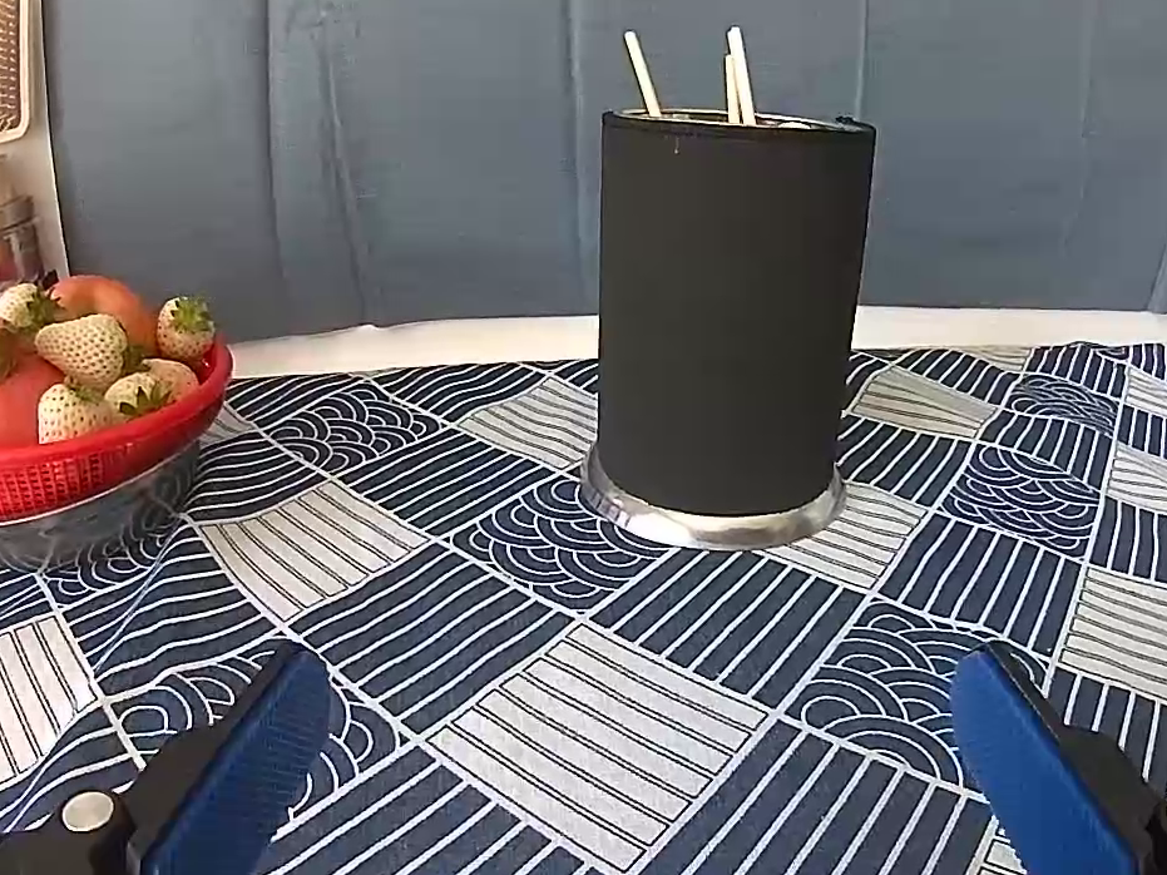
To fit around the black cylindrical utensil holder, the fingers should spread 9.7 centimeters.
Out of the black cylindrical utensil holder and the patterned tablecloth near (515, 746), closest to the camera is the patterned tablecloth.
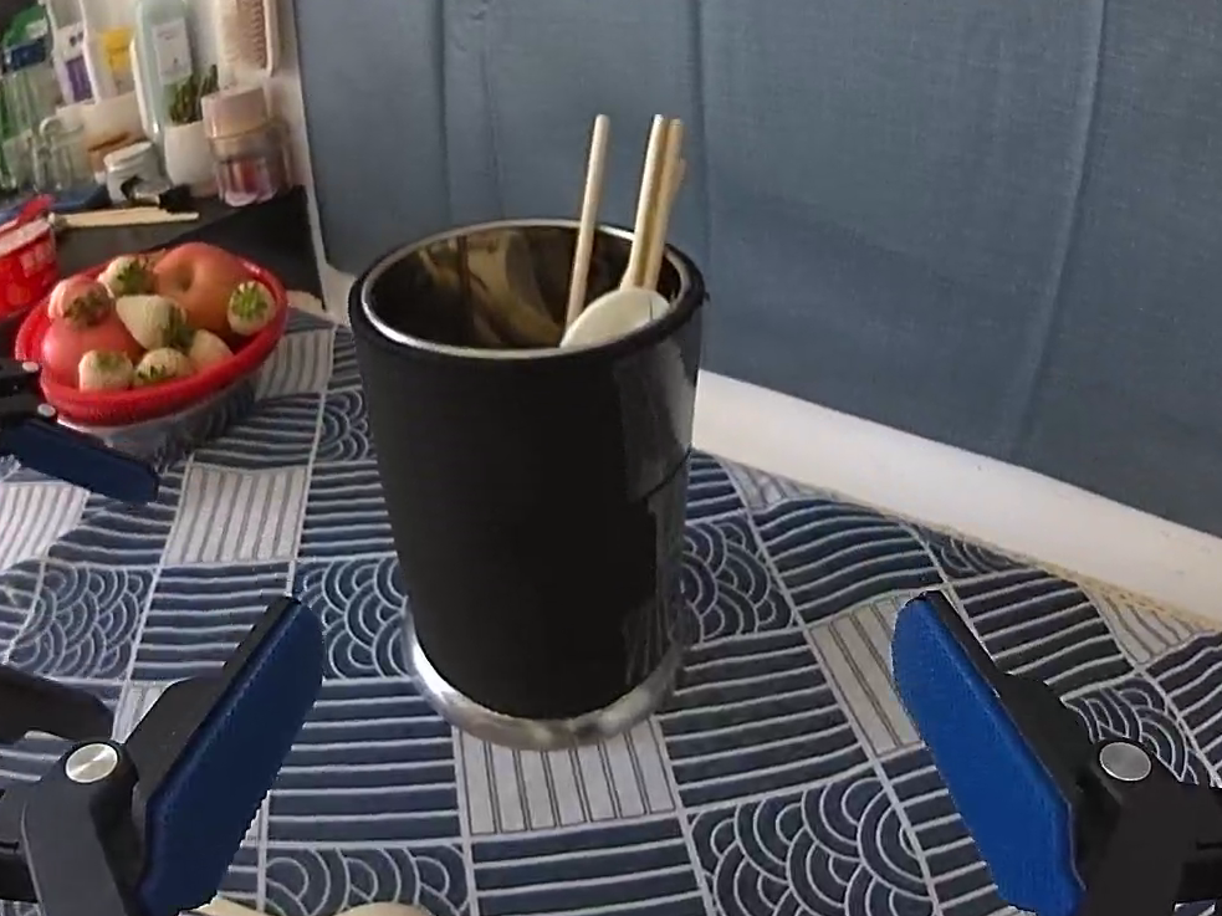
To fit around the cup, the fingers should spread 9.3 centimeters.
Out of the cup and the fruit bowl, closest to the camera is the cup.
